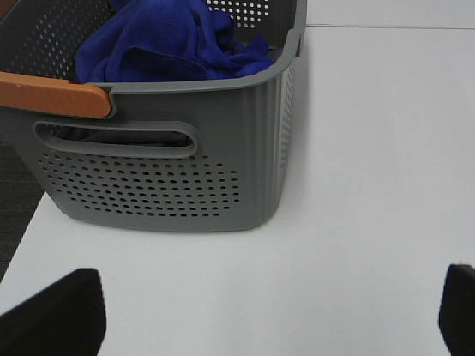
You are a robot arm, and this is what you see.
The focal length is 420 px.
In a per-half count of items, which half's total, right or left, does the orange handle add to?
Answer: left
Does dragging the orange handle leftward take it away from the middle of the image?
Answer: yes
